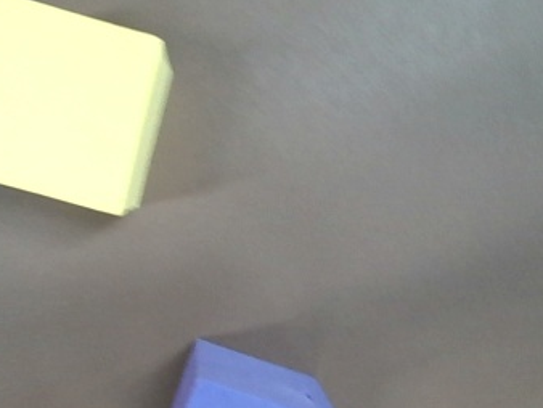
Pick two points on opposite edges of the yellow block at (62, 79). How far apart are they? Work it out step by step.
True size ≈ 5.9 cm
Edge pixels: (32, 192), (80, 17)
Size in the image = √((80 - 32)² + (192 - 17)²) = 181 px
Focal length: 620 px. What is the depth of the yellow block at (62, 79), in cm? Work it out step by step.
Depth = focal length × true size / size in the image = 620 × 5.9 / 181 = 20.2 cm
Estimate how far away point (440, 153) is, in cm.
27.7
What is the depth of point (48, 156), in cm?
20.8
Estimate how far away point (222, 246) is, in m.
0.280
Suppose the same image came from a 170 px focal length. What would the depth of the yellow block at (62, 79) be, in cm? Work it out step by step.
Depth = focal length × true size / size in the image = 170 × 5.9 / 181 = 5.5 cm
